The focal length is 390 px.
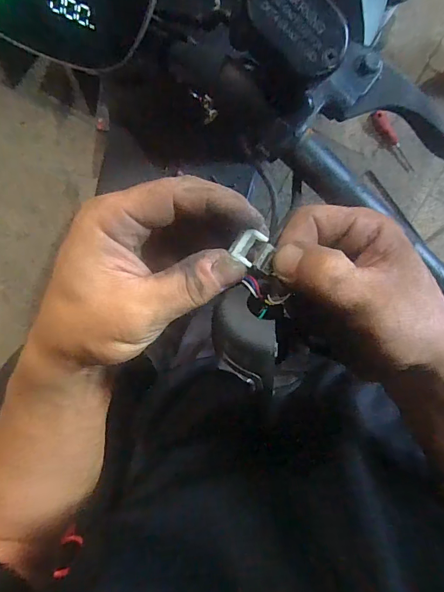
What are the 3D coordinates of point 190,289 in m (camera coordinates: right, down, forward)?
(-0.015, -0.003, 0.183)

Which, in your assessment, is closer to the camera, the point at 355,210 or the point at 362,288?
the point at 362,288

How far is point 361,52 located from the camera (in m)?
0.20

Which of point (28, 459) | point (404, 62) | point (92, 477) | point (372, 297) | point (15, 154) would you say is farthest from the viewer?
point (15, 154)

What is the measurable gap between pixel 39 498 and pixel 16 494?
1.5 centimetres

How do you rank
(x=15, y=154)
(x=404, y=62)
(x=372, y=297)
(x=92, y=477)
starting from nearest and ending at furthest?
(x=372, y=297), (x=92, y=477), (x=404, y=62), (x=15, y=154)

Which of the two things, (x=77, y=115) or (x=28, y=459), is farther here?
(x=77, y=115)

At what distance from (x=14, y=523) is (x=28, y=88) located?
1.23 m

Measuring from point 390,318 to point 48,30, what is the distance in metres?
1.01

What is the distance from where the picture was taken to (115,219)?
0.18 metres

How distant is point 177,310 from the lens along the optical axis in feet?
0.61

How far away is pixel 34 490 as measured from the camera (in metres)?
0.26

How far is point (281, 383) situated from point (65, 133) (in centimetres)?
120.5

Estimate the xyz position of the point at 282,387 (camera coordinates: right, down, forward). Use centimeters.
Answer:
(3.4, 5.1, 21.7)

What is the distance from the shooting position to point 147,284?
183 millimetres

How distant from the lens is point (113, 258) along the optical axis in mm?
183

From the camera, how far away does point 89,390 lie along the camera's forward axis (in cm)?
23.3

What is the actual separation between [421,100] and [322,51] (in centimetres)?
7.9

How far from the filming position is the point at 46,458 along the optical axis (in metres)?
0.25

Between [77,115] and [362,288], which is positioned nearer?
[362,288]

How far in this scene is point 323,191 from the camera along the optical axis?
0.735 feet

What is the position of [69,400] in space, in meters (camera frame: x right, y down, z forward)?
(-0.089, 0.061, 0.229)

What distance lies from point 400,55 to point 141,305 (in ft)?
3.96
